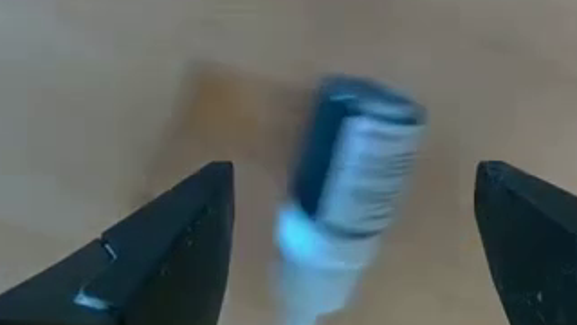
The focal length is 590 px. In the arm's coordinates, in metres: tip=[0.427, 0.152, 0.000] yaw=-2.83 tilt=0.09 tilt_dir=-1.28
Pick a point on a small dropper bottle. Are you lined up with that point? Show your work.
Small dropper bottle: at (354, 154)
Spot straight below the gripper: (369, 194)
Offset right in the image: about -0.004 m
Offset up in the image: about 0.012 m
Image right, in the arm's axes = (cos(yaw), sin(yaw)) = (cos(-2.83), sin(-2.83)) = (-0.952, -0.307)
Image up, in the arm's axes = (-sin(yaw), cos(yaw)) = (0.307, -0.952)
Move = offset right * image right + offset up * image up = -0.004 * (-0.952, -0.307) + 0.012 * (0.307, -0.952) = (0.007, -0.010) m
New position = tip + move = (0.427, 0.152) + (0.007, -0.010) = (0.434, 0.142) m
Distance to move = sqrt(0.007^2 + (-0.010)^2) = 0.012 m
Lined up (within 0.02 m)? 0.012 < 0.02, so yes
